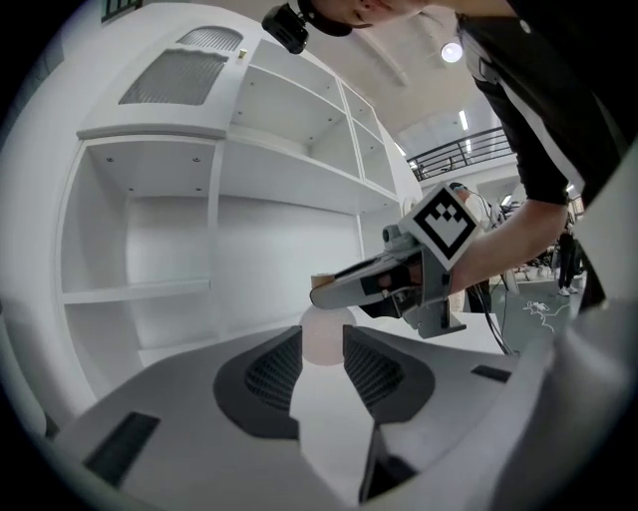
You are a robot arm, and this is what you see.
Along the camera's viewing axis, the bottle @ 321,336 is 15.5 cm out.
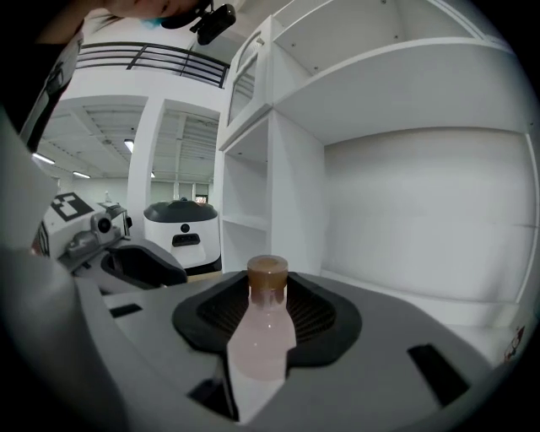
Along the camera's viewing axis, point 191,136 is 216.8 cm out.
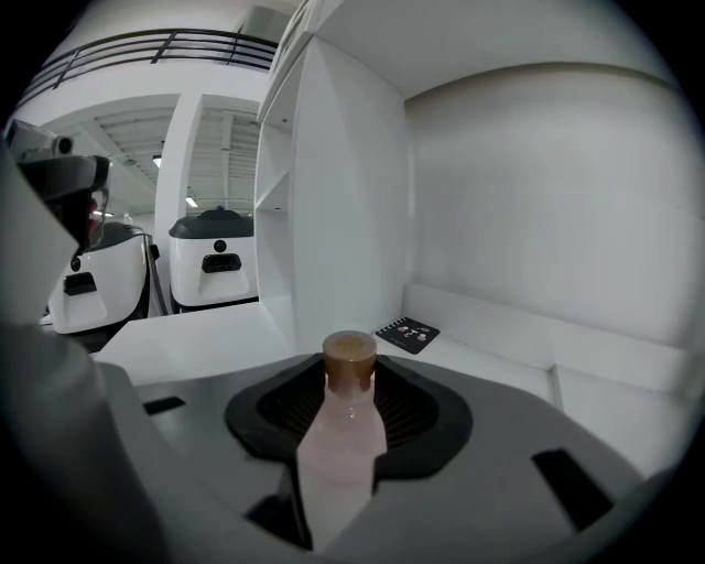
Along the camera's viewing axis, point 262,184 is 35.6 cm out.
